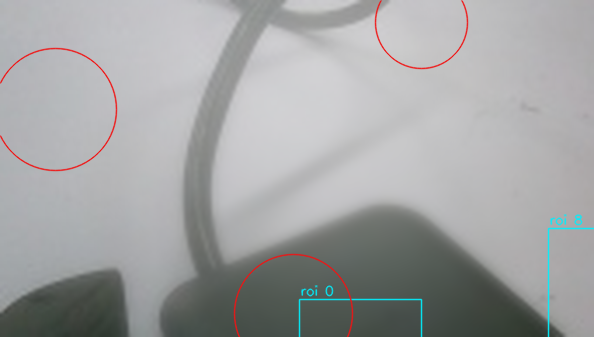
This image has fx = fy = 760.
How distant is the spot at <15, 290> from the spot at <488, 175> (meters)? About 0.156 m
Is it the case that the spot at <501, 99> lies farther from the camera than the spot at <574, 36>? No
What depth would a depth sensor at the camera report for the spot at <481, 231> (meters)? About 0.239 m
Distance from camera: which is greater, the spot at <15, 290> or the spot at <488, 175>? The spot at <488, 175>
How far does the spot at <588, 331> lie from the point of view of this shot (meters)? About 0.209 m
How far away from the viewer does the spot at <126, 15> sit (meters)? About 0.318 m
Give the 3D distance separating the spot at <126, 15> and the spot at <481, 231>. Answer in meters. About 0.169 m
